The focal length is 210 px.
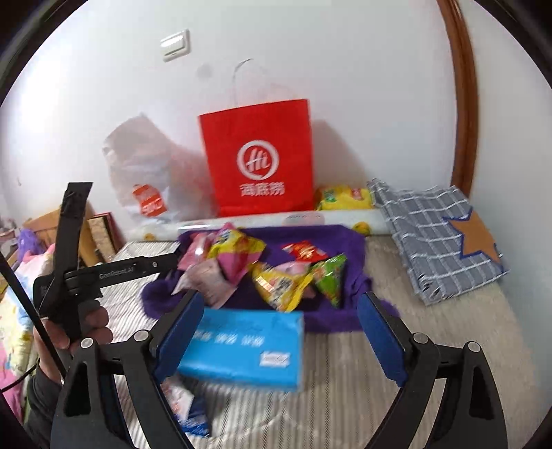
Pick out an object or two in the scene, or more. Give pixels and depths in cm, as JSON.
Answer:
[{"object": "checked blue cloth", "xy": [438, 235], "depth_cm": 34.1}, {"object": "purple cloth", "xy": [328, 237], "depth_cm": 39.8}, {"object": "yellow packet", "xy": [345, 197], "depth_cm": 47.6}, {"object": "white plastic bag", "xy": [145, 173], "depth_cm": 38.9}, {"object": "blue box", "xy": [241, 345], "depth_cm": 19.0}, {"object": "red paper bag", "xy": [258, 155], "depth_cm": 40.7}]

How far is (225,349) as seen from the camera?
18.6 cm

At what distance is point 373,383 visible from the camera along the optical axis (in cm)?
18.4

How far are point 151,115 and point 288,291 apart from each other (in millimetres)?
579

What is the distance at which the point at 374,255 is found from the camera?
0.372 m

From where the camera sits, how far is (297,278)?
0.901 ft

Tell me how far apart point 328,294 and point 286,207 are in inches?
9.41

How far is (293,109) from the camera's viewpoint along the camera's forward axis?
34.1 cm

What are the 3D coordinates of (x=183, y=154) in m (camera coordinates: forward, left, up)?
(0.453, 0.236, 0.197)

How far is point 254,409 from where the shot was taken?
17.4 centimetres

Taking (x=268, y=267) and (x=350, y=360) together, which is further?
(x=268, y=267)

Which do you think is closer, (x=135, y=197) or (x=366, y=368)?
(x=366, y=368)

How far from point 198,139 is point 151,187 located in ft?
0.584

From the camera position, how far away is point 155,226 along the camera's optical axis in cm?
46.3

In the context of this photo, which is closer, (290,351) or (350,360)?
(290,351)

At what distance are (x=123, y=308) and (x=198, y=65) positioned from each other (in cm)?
55.9

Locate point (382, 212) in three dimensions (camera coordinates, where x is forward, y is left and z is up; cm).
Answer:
(41.7, -21.9, 4.9)

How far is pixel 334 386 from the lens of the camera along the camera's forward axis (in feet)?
0.628
